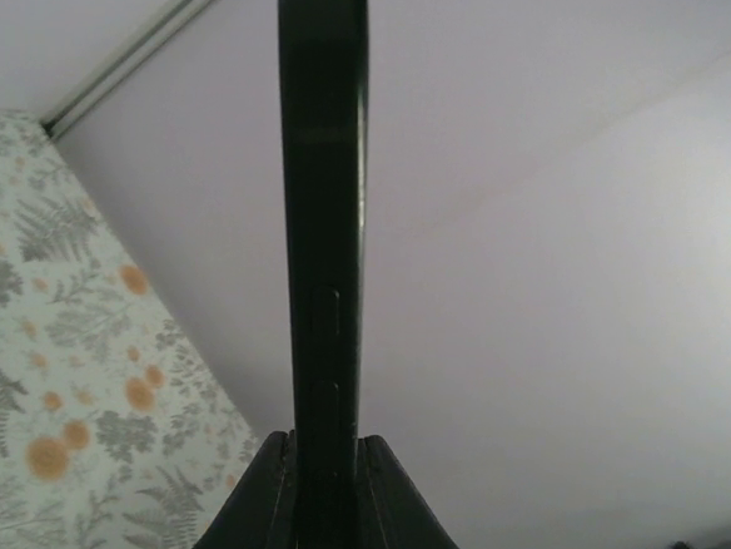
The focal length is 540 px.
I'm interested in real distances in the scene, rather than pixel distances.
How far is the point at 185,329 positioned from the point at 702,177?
0.686 metres

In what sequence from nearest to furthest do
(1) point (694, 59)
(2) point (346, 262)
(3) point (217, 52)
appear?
(2) point (346, 262)
(1) point (694, 59)
(3) point (217, 52)

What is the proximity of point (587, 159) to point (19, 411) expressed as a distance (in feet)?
2.208

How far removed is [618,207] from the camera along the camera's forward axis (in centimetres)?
69.0

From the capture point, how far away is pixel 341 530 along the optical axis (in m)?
0.080

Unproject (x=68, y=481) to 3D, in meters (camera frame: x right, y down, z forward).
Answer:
(-0.268, 0.187, 0.466)

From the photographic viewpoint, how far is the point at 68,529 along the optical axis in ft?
1.452

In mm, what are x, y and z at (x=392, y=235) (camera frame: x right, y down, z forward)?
(34, -53, 733)

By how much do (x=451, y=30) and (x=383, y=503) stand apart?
68.8 centimetres

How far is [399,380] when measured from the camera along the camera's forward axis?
2.562 ft

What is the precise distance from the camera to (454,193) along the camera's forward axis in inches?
27.98

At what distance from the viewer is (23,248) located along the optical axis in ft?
1.830

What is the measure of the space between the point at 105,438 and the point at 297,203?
1.840 feet

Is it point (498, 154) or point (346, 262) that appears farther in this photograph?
point (498, 154)

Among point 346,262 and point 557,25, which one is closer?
point 346,262

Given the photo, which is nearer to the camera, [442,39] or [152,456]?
[152,456]

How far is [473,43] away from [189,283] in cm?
50.0

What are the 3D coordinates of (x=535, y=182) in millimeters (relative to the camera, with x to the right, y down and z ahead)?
(210, -115, 695)

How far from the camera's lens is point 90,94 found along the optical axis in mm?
720

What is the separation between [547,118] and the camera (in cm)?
67.6

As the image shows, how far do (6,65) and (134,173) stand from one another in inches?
8.38

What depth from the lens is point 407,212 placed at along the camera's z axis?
724 mm

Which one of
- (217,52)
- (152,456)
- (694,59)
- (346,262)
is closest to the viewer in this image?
(346,262)
